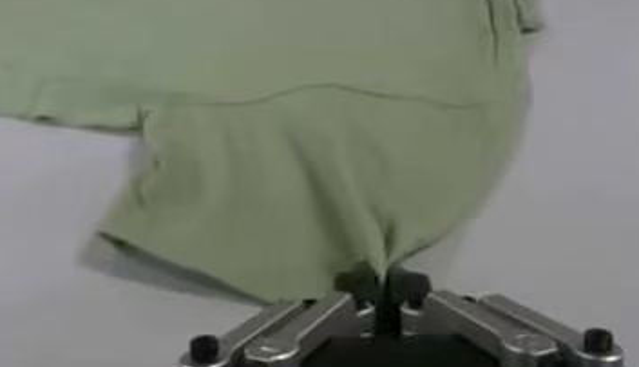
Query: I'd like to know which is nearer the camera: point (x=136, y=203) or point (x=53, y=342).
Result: point (x=53, y=342)
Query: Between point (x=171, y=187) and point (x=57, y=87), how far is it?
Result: about 128mm
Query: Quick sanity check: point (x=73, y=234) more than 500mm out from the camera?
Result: no
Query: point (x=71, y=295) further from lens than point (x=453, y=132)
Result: no
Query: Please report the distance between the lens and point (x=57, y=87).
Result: about 346mm
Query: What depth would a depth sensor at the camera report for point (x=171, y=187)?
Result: about 266mm
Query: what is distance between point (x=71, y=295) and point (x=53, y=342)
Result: about 21mm
